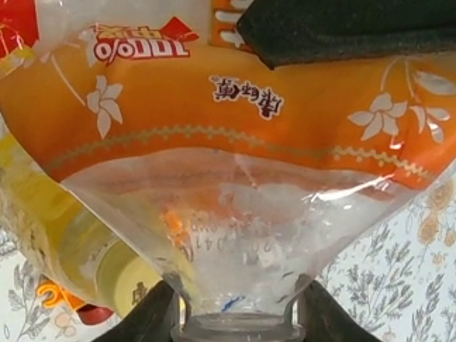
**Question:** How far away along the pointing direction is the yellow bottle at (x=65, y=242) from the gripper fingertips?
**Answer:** 4.4 centimetres forward.

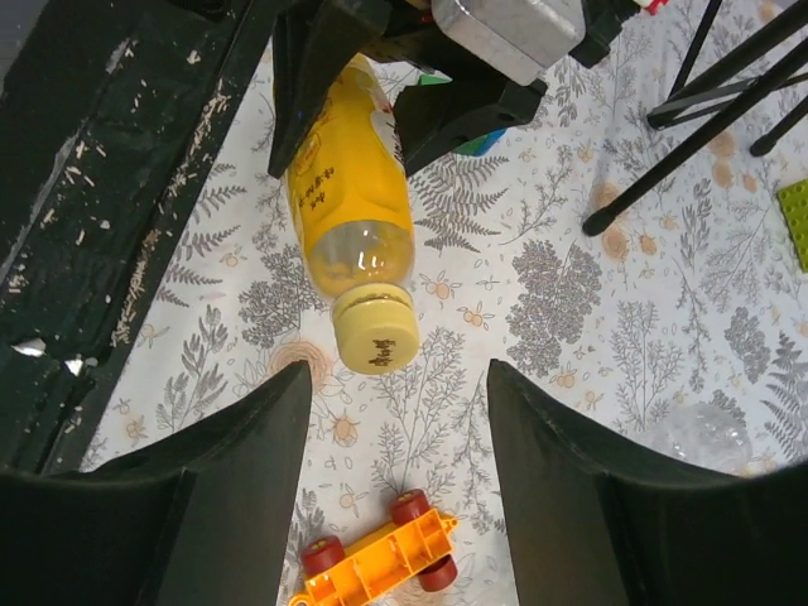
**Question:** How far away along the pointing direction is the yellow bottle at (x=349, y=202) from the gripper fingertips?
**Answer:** 7.8 centimetres forward.

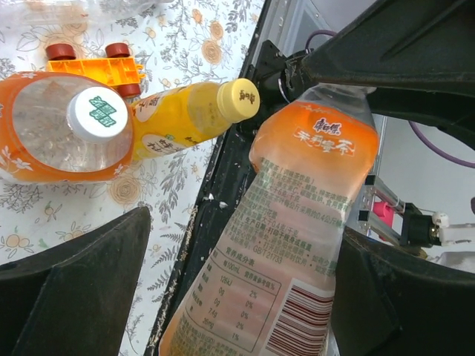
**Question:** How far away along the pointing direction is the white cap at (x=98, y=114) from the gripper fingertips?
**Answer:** 5.0 centimetres forward.

